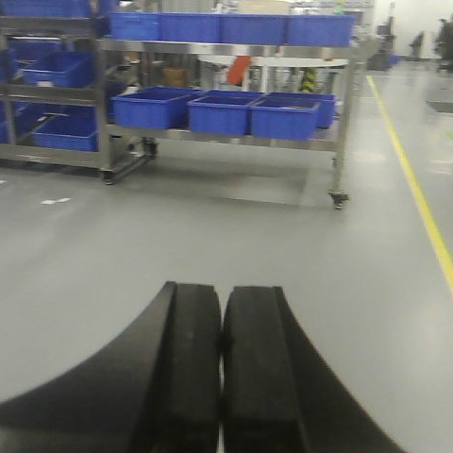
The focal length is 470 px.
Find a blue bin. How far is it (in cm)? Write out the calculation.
Location: (309, 30)
Edges: (288, 31), (351, 31)
Apparent size = 351 - 288 = 63 px
True size ≈ 31.6 cm
Distance = focal length × true size / apparent size = 470 × 31.6 / 63 = 235.7 cm
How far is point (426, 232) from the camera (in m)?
2.424
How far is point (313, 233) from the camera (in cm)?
239.6
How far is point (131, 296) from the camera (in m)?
1.838
